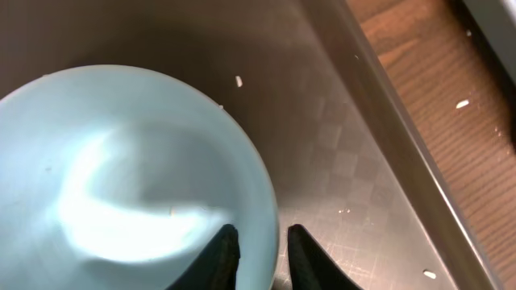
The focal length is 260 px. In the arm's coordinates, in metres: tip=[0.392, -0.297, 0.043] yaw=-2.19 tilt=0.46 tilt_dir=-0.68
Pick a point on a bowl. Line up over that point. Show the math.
Bowl: at (133, 170)
Where the gripper would land: (257, 227)
Offset right in the picture ≈ -0.057 m
Offset up in the picture ≈ 0.022 m
Picture right, in the arm's axes = (cos(yaw), sin(yaw)) = (cos(-2.19), sin(-2.19)) = (-0.580, -0.814)
Picture up, in the arm's axes = (-sin(yaw), cos(yaw)) = (0.814, -0.580)
Move = offset right · picture right + offset up · picture up = -0.057 · (-0.580, -0.814) + 0.022 · (0.814, -0.580) = (0.051, 0.034) m
Target = tip + move = (0.392, -0.297) + (0.051, 0.034) = (0.443, -0.263) m
Distance to move = √(0.051² + 0.034²) = 0.061 m
Lined up before the move (within 0.02 m)? 0.061 ≥ 0.02, so no
